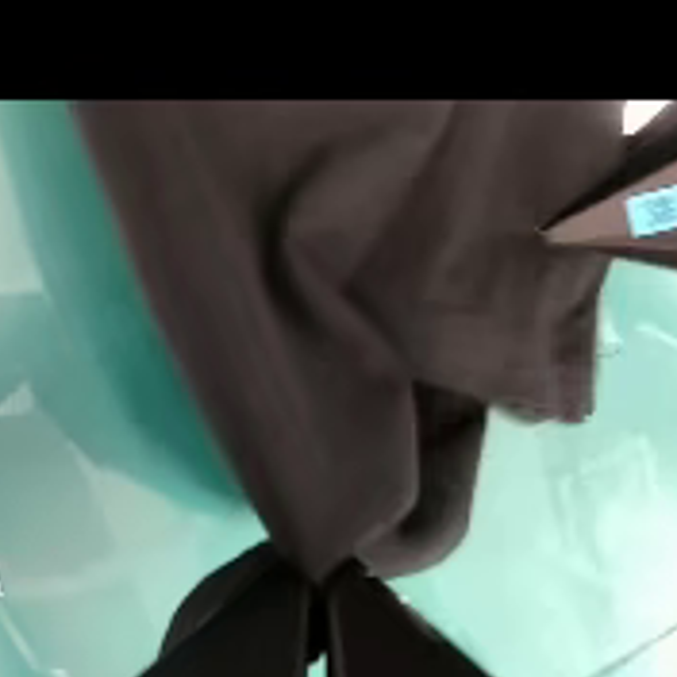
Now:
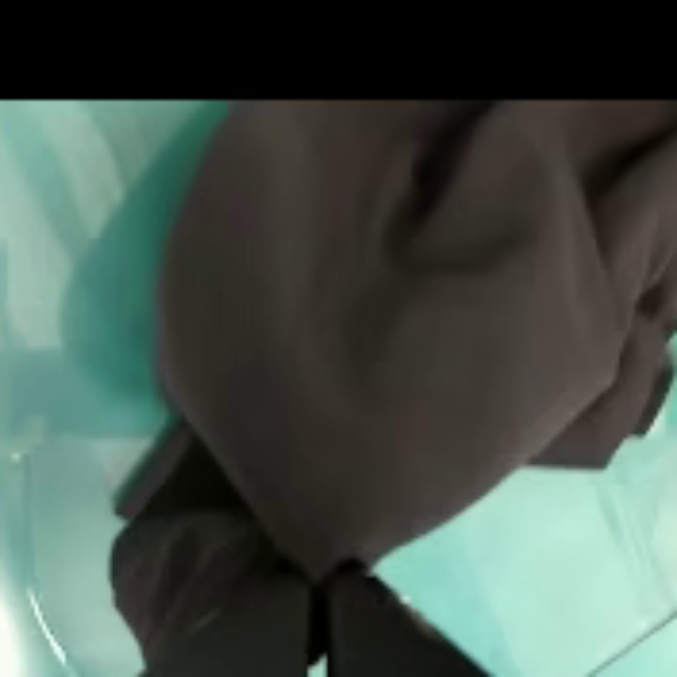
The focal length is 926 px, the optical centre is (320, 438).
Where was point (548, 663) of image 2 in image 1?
[558, 649]
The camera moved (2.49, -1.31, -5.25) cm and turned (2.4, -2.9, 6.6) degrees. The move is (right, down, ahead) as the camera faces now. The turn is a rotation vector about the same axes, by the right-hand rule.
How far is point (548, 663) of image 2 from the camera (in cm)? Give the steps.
Same point in image 1: (558, 649)
Lens distortion: small
Corrected for the turn = (558, 649) rotated by (-2.4, 2.9, -6.6) degrees = (637, 661)
Shift in x = 637 - 548 = 89 px
Pixels from centre = 637 - 320 = 317 px
Depth = (focal length · move right - pixels from centre · move ahead) / shift = (926 · 2.49 - 317 · (-5.25)) / 89 = (2305.74 - (-1664.25)) / 89 = 3969.99 / 89 = 44.6 cm
